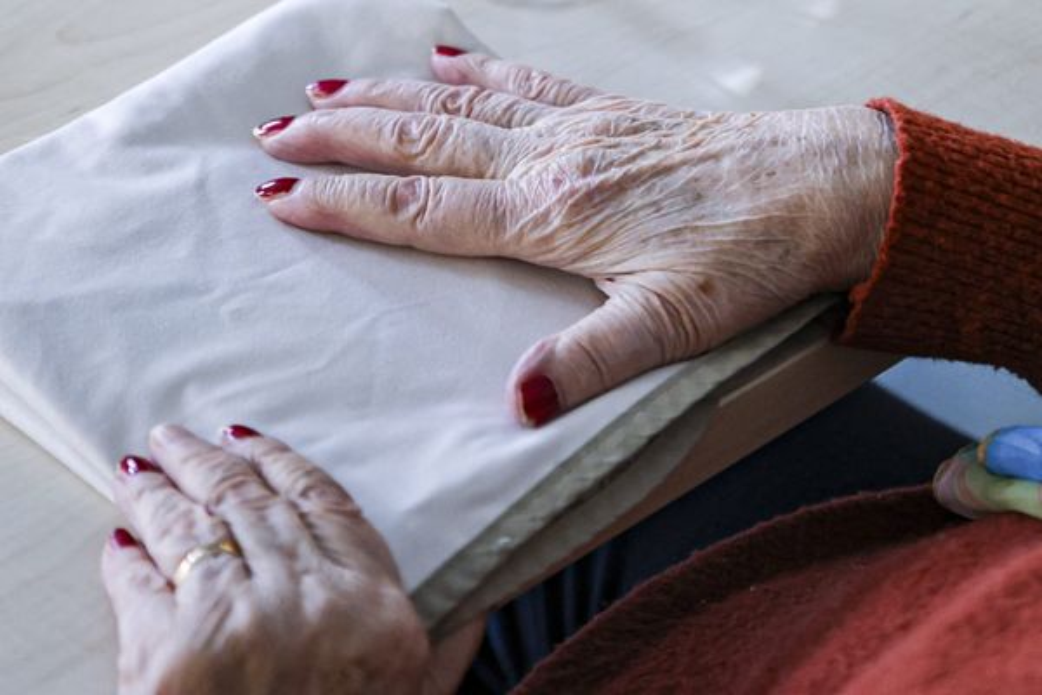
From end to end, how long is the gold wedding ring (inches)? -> ~0.8 inches
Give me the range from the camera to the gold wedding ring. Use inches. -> ~22.1 inches
